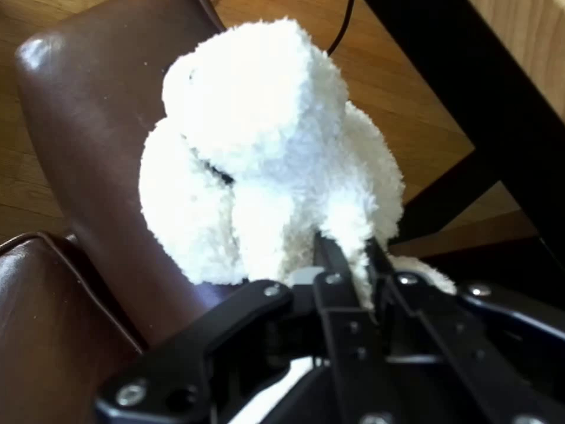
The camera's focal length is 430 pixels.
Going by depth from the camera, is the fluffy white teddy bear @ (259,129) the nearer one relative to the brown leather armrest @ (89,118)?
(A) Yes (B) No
(A) Yes
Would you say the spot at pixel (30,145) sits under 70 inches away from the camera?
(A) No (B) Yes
(B) Yes
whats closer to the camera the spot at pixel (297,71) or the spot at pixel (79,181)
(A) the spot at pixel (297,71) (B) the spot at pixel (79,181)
(A) the spot at pixel (297,71)
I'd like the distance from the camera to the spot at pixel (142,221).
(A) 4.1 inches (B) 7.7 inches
(B) 7.7 inches
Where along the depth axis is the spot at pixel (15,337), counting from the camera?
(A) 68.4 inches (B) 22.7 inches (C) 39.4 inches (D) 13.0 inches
(D) 13.0 inches
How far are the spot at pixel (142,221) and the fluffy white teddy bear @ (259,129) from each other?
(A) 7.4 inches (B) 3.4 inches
(B) 3.4 inches
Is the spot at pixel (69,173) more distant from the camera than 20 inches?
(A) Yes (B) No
(B) No
